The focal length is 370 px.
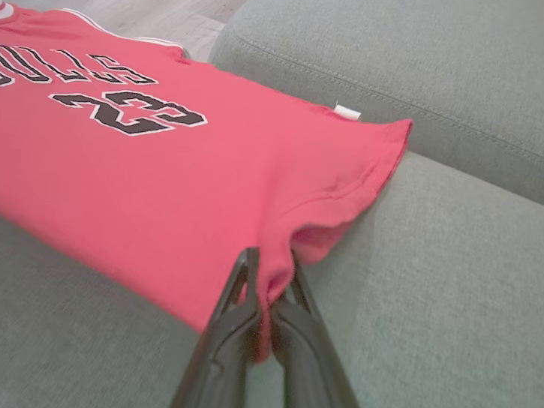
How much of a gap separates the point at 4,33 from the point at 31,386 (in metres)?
0.304

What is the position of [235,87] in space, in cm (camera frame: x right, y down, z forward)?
(-3.2, -10.2, 33.0)

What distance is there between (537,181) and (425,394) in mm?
343

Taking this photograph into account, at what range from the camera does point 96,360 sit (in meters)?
0.168

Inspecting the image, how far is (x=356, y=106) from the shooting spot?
17.69 inches

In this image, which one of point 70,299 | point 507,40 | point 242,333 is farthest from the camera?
point 507,40

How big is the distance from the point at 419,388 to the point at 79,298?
18.1 cm

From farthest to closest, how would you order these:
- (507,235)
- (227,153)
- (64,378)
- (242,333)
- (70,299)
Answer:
(507,235) > (227,153) > (70,299) > (64,378) > (242,333)

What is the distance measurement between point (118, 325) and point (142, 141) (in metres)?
0.103

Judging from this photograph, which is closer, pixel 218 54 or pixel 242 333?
pixel 242 333

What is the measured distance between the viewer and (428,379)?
186mm

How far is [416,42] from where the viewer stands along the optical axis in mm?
472

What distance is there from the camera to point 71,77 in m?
0.274

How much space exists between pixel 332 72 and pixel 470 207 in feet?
0.798

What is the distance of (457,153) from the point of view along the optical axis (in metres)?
0.430

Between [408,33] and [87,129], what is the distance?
423 millimetres

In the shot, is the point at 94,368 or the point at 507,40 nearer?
the point at 94,368

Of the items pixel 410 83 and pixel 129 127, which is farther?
pixel 410 83

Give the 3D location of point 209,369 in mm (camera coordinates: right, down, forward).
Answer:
(-11, 30, 64)

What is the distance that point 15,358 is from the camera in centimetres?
16.5

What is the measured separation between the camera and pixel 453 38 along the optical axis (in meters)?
0.484

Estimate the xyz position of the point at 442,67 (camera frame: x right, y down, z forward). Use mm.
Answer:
(201, -161, 451)

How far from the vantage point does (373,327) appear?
200mm
